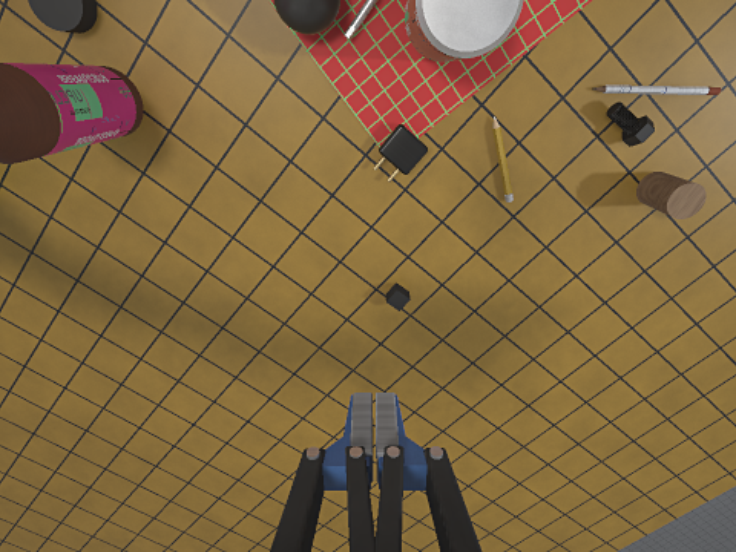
Depth ordering question: the can at (459, 26) in front of the bolt at (630, 124) relative to the camera? (yes/no)
=> Yes
distance from camera to the cylinder at (670, 195) in inches? Round it.
=> 16 in
What's the depth to the plug at (400, 151) in inches? Round it.
=> 16 in
The cube at (397, 296) — depth in inches? Round it.
=> 19 in
Based on this photo, what's the distance between the pencil at (502, 161) and the point at (453, 431) in inches? Round it.
=> 15 in
In this picture, how far from the camera is the point at (724, 324) in inches? Round it.
=> 21 in
Of the two, the point at (454, 305) and the point at (453, 431), which is closest to the camera?
=> The point at (454, 305)
